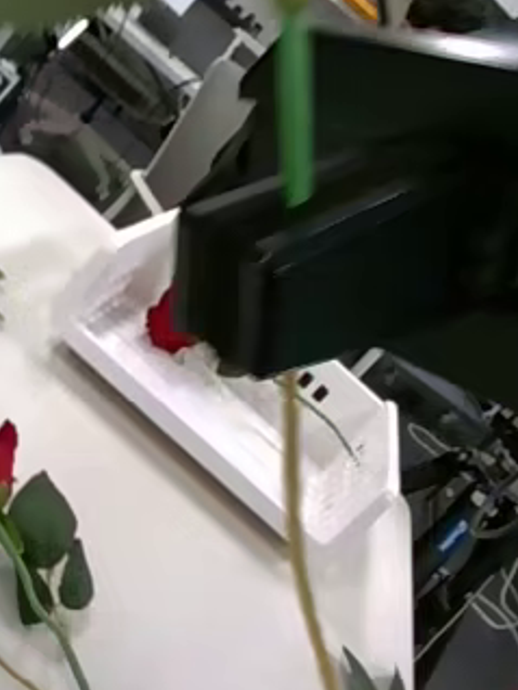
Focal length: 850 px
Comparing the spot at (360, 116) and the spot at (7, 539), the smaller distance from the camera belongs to the spot at (360, 116).
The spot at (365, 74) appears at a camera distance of 16.3 centimetres.
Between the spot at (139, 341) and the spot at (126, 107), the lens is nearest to the spot at (139, 341).
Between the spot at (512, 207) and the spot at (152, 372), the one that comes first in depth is the spot at (512, 207).
